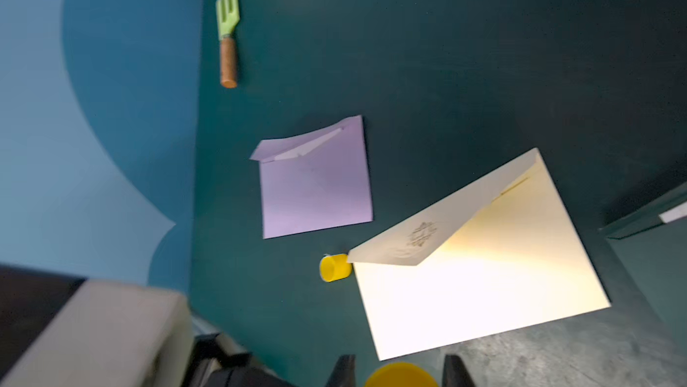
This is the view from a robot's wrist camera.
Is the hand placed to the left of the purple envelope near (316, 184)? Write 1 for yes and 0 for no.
0
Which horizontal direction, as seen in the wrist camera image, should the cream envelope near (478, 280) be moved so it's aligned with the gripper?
Left
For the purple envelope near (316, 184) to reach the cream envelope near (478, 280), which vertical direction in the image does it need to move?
Down
